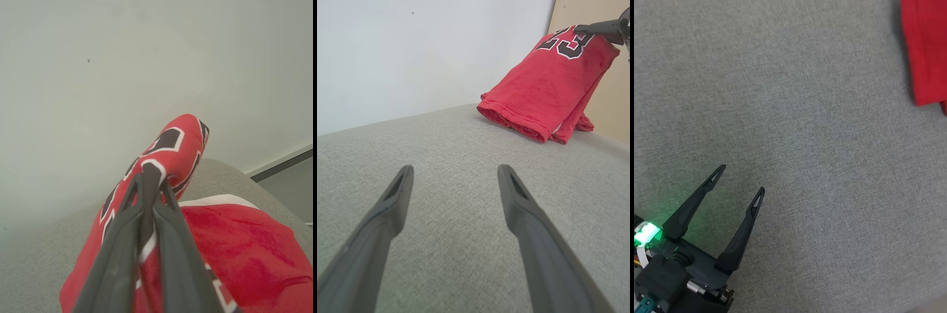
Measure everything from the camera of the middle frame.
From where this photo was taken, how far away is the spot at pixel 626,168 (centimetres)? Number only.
29.9
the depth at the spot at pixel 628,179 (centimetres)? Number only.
26.8
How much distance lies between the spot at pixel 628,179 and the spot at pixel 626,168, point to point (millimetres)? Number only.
37
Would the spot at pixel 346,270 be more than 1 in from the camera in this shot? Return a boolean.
True
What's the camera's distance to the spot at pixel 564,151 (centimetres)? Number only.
32.3
